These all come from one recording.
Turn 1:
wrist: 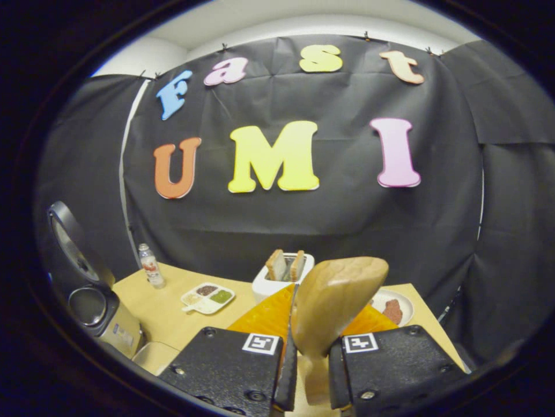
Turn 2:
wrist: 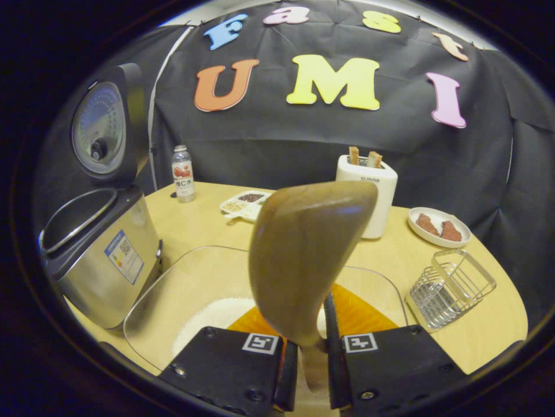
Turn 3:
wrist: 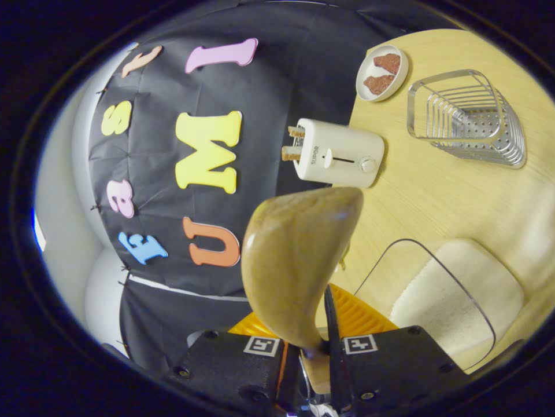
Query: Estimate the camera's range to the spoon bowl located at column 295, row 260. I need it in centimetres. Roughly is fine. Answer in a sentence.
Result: The distance from the camera to the spoon bowl located at column 295, row 260 is 5 cm.
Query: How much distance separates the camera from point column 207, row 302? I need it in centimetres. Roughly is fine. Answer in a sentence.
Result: Point column 207, row 302 lies at roughly 89 cm from the camera.
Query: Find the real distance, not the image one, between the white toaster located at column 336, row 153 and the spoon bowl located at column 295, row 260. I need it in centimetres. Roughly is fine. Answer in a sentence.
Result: The 3D distance between the white toaster located at column 336, row 153 and the spoon bowl located at column 295, row 260 comes to 29 cm.
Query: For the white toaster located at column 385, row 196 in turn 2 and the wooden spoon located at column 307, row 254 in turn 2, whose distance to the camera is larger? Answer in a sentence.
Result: Measured from the camera, the farther of the white toaster located at column 385, row 196 in turn 2 and the wooden spoon located at column 307, row 254 in turn 2 is the white toaster.
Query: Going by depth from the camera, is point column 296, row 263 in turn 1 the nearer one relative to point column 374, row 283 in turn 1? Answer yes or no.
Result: no
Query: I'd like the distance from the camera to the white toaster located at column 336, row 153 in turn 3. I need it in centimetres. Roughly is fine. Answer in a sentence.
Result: In camera coordinates, the white toaster located at column 336, row 153 in turn 3 has a depth of 30 cm.
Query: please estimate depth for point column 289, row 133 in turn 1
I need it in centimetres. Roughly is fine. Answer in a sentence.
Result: Point column 289, row 133 in turn 1 has a depth from the camera of 68 cm.
